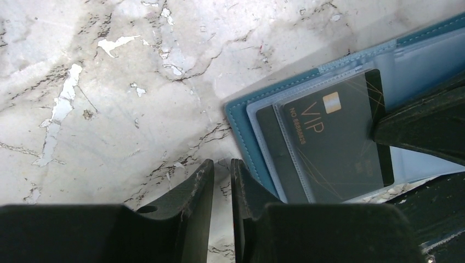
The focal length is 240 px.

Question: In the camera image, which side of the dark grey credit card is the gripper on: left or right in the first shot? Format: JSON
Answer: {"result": "left"}

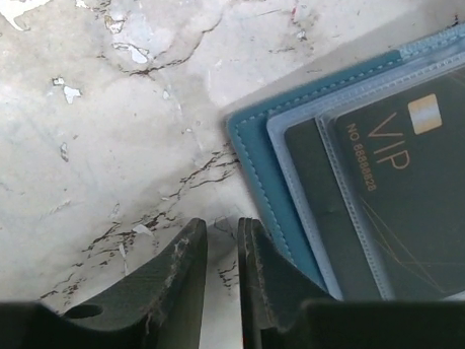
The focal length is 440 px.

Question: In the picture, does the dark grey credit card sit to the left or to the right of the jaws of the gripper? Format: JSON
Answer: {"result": "right"}

